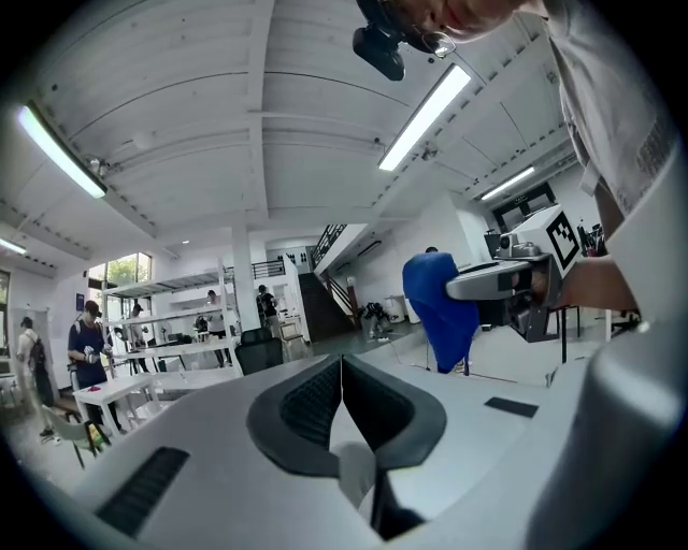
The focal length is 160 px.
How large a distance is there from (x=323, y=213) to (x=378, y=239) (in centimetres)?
251.0

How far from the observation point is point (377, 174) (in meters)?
2.135

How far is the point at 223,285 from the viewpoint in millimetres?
1525

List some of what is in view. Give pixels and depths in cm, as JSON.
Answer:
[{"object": "cloth", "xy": [440, 313], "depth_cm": 15.7}]

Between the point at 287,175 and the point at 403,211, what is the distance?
8.260 ft

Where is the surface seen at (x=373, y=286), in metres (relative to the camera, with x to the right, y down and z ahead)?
(1.110, 0.391, 5.494)

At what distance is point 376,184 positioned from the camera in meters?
2.368

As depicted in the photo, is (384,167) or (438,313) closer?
(438,313)

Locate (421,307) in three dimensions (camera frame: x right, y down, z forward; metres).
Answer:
(0.092, 0.037, 0.171)

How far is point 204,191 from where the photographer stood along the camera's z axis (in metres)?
1.578

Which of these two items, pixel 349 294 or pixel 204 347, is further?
pixel 349 294

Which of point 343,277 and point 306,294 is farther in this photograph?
point 343,277

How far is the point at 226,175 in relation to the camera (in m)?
1.494

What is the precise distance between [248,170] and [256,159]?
1.278ft

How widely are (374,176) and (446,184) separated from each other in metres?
1.541

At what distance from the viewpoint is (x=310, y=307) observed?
5287 millimetres

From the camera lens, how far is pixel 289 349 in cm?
365.5

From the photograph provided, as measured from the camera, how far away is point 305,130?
1.269 m
